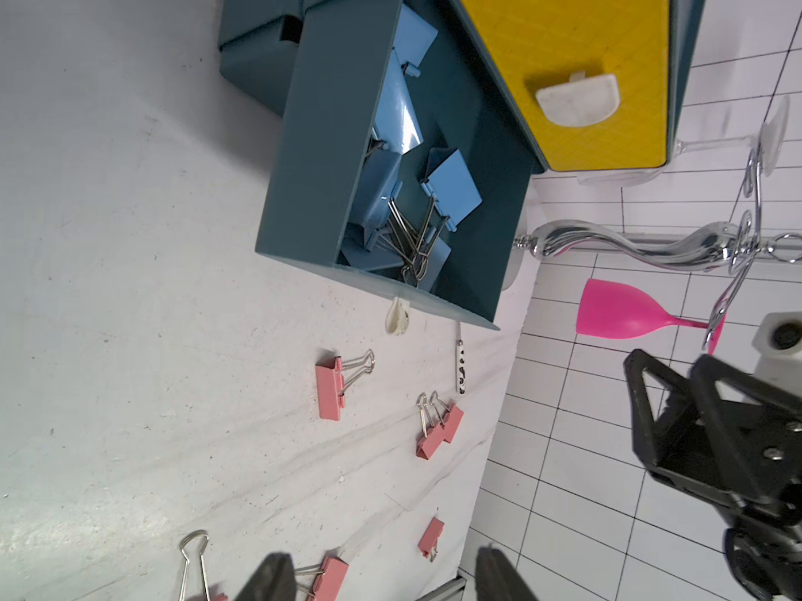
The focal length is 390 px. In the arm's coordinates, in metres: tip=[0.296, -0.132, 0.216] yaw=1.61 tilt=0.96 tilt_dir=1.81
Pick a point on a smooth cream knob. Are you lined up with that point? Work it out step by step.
Smooth cream knob: pixel (577, 101)
Where the gripper would land if it went straight down: (71, 379)
Offset right in the image ≈ 0.174 m
Offset up in the image ≈ 0.126 m
Image right, in the arm's axes = (cos(yaw), sin(yaw)) = (cos(1.61), sin(1.61)) = (-0.039, 0.999)
Image up, in the arm's axes = (-sin(yaw), cos(yaw)) = (-0.999, -0.039)
Move = offset right × image right + offset up × image up = 0.174 × (-0.039, 0.999) + 0.126 × (-0.999, -0.039) = (-0.133, 0.169) m
Goal = tip + move = (0.296, -0.132) + (-0.133, 0.169) = (0.163, 0.037) m
Length of the move = √((-0.133)² + 0.169²) = 0.215 m
Lined up (within 0.02 m)? 0.215 ≥ 0.02, so no
